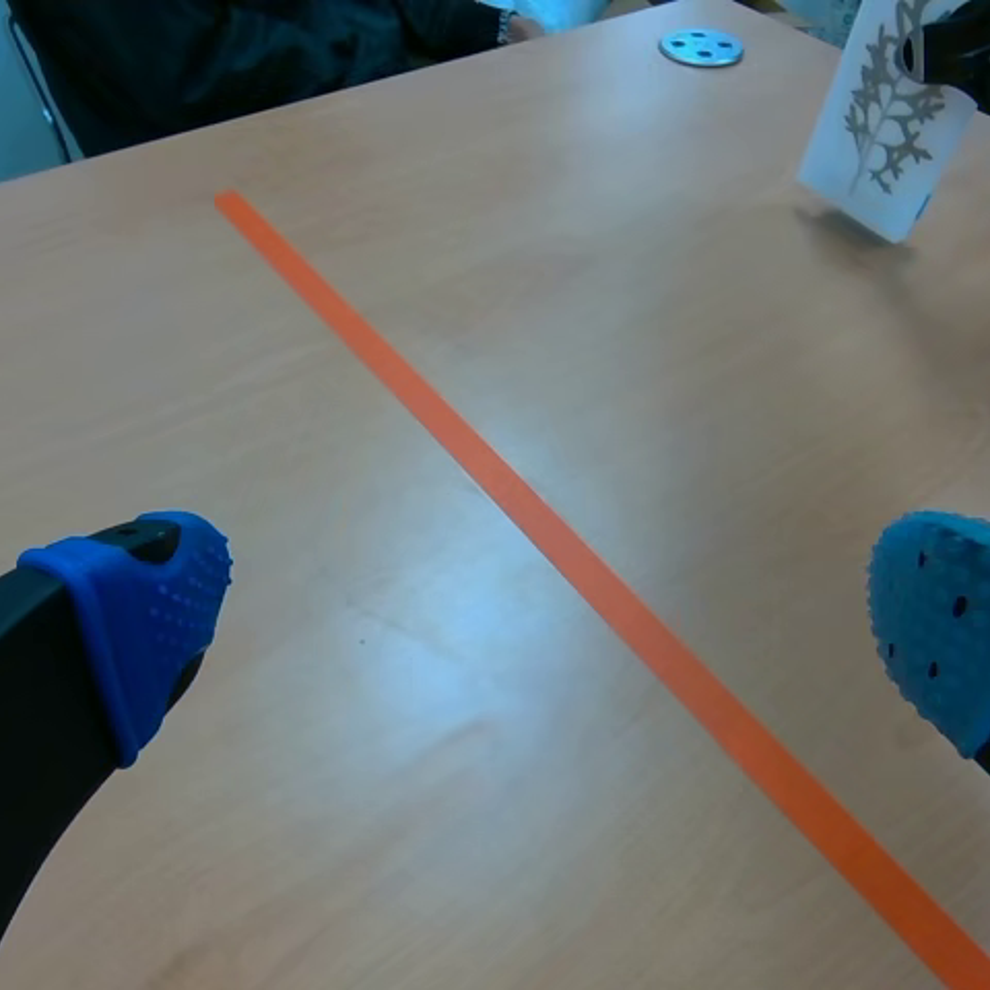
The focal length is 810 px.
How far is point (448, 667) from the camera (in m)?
0.331
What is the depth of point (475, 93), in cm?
61.2
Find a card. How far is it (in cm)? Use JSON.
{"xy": [881, 114], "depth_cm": 48.7}
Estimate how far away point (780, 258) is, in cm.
50.4
